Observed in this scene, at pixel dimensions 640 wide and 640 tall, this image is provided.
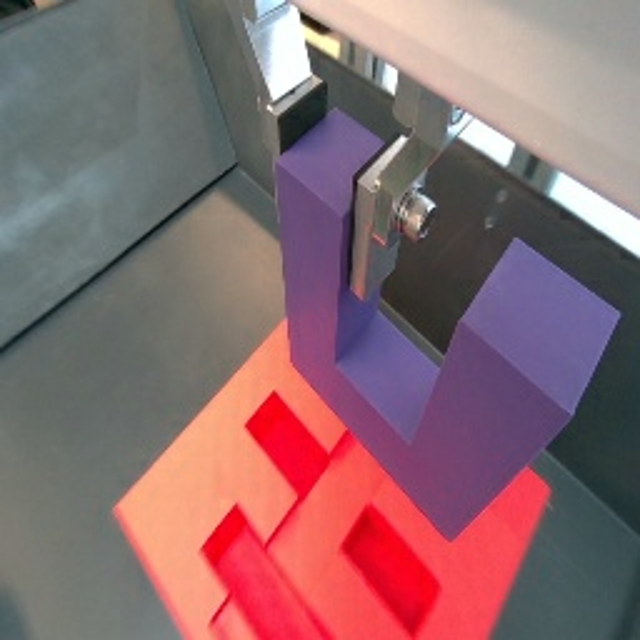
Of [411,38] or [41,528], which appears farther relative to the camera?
[41,528]

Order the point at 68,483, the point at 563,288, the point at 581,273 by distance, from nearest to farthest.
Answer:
the point at 563,288 < the point at 581,273 < the point at 68,483

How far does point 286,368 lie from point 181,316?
154 millimetres

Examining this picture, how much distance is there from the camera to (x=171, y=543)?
0.892ft

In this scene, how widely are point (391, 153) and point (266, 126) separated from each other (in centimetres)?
4.5

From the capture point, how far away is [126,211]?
0.46 m

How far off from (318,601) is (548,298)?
21.4 cm

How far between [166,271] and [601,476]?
0.46 metres

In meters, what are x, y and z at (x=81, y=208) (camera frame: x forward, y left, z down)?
(0.439, 0.263, -0.095)

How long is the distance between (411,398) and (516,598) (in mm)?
223

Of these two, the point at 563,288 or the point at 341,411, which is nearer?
the point at 563,288

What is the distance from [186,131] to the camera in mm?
497

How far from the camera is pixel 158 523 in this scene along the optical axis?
27.8 cm

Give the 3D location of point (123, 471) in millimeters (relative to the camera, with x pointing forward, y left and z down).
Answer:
(349, 170, 103)

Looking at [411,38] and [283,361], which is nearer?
[411,38]

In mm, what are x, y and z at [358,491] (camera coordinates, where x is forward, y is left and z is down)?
(297, -35, 98)

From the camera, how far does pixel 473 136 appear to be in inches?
12.27

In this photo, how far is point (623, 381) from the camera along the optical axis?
292mm

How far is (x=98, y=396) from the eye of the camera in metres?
0.38

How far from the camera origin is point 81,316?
42.5 centimetres

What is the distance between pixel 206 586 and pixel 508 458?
0.22 m

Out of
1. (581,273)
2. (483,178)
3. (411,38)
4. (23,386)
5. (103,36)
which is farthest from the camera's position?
(103,36)

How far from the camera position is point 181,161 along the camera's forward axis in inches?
19.46
